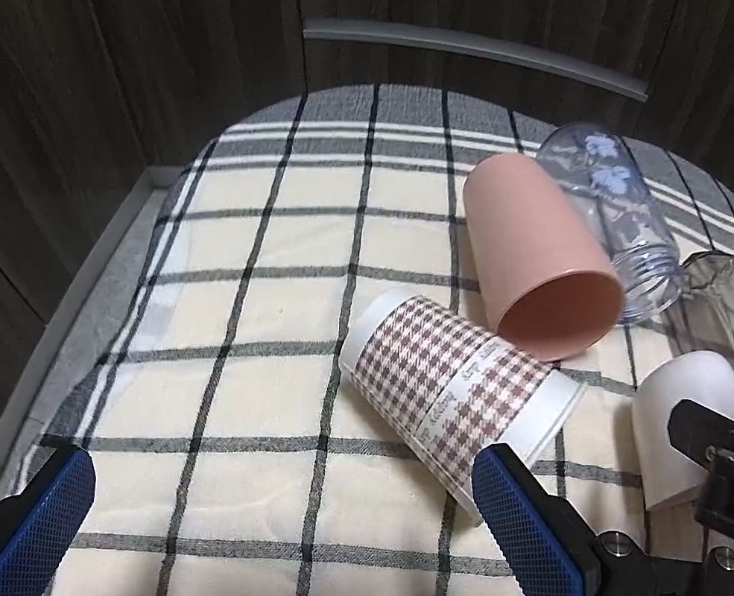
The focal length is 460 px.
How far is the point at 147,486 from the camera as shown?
18.7 centimetres

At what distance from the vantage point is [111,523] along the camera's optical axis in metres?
0.173

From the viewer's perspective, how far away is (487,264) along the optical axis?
229mm

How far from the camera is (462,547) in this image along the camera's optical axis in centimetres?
18.4

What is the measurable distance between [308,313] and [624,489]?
0.667ft

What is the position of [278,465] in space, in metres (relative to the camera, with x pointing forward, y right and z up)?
(0.201, -0.040, -0.078)

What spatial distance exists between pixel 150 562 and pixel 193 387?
0.305ft

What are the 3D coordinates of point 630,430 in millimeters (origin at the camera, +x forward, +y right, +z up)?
(223, 154, -71)

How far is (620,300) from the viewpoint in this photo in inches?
8.14

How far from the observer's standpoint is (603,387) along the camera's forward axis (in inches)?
9.39

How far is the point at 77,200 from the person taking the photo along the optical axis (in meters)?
0.713

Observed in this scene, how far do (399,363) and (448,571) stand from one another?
99 mm

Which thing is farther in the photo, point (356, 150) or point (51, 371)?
point (51, 371)

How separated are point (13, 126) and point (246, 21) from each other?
417 mm

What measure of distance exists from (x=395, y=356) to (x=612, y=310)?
12.6 centimetres

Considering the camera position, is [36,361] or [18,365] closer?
[18,365]

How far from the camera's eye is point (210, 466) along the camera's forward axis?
0.646 ft

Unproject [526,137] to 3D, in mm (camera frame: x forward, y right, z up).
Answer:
(377, 147, 142)

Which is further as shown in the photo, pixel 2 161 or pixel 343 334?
pixel 2 161

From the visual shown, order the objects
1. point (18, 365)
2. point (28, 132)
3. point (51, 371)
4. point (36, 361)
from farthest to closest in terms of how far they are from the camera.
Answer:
point (51, 371) > point (36, 361) > point (18, 365) > point (28, 132)

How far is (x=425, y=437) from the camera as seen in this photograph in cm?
17.3

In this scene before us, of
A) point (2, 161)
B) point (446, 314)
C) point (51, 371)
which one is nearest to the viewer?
point (446, 314)

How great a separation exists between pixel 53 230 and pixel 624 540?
85.3 centimetres
